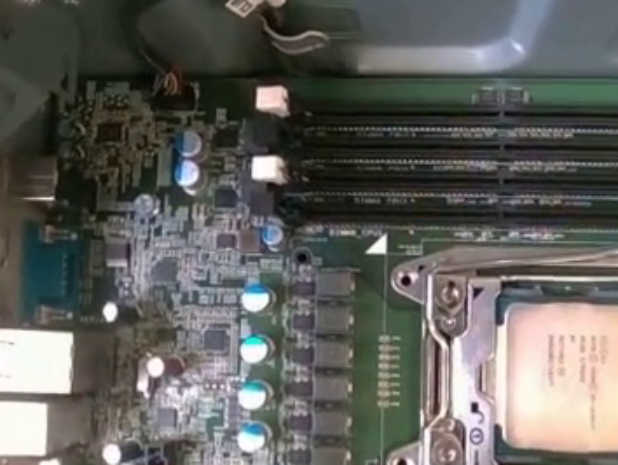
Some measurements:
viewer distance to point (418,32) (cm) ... 19.8
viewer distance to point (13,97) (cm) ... 16.6
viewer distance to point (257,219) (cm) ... 21.3
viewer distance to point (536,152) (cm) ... 20.4
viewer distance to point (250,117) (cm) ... 21.9
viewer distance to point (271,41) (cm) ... 20.1
